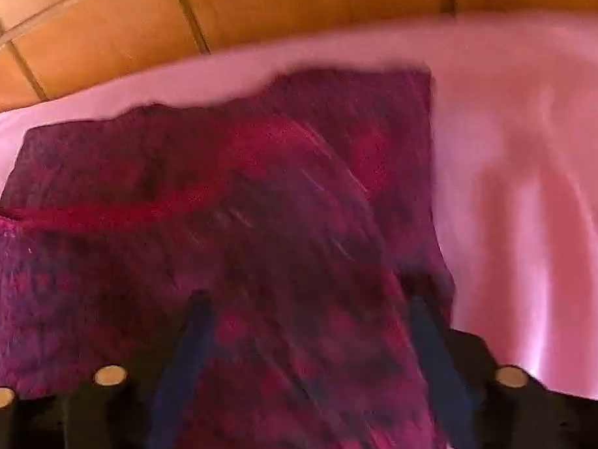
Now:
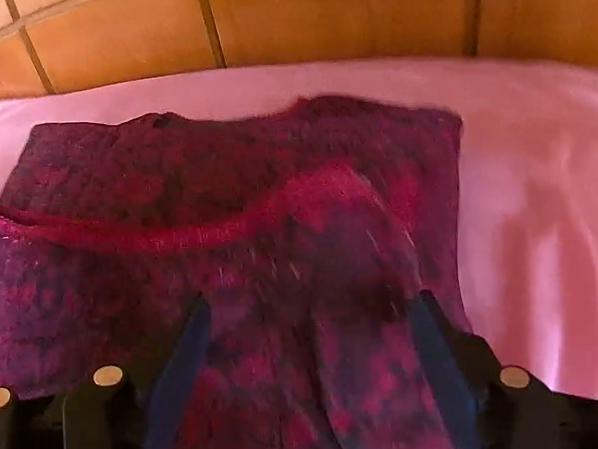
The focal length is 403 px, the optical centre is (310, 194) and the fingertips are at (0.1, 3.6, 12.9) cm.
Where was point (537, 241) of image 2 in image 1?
[518, 187]
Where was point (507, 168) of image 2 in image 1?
[486, 121]
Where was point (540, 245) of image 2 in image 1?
[522, 190]
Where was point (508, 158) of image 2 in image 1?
[487, 111]
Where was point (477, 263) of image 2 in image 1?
[457, 215]
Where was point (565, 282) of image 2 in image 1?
[550, 228]
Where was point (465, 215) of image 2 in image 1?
[443, 168]
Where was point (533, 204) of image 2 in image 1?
[513, 152]
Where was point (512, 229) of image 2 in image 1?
[491, 177]
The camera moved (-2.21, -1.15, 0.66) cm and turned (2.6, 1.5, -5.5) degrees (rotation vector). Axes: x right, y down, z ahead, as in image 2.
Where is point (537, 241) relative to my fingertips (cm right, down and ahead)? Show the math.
Match in image 1: (518, 187)
Lens distortion: too large to triangulate
Depth by eye ~ 24.9 cm
Right of the camera ~ 15.9 cm
Down from the camera ~ 3.3 cm
From the fingertips = (right, down, depth) - fingertips = (15.9, 3.3, 24.9) - (0.1, 3.6, 12.9) = (15.8, -0.3, 12.0) cm
Between the fingers? no
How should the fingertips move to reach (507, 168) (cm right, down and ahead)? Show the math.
Match in image 1: (486, 121)
Lens distortion: too large to triangulate
Depth by eye ~ 31.1 cm
Right of the camera ~ 16.7 cm
Down from the camera ~ -2.1 cm
From the fingertips = (right, down, depth) - fingertips = (16.7, -2.1, 31.1) - (0.1, 3.6, 12.9) = (16.6, -5.7, 18.2) cm
Between the fingers? no
